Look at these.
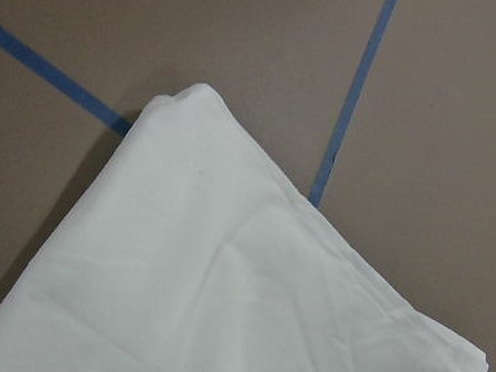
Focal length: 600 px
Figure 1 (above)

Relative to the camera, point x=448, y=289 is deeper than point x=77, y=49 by 12.2 centimeters.
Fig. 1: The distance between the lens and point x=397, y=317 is 43.3 centimeters.
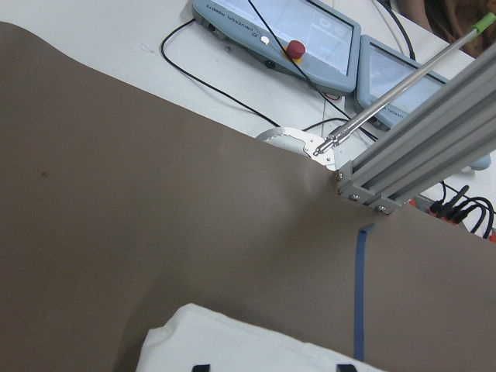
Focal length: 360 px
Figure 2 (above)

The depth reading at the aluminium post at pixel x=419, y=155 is 30.1 centimeters.
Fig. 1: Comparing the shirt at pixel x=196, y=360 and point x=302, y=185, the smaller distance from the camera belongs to the shirt at pixel x=196, y=360.
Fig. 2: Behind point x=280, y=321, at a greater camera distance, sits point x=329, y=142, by 24.1 centimeters.
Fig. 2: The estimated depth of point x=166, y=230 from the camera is 27.8 centimeters.
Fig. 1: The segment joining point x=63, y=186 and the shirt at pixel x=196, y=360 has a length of 12.3 centimeters.
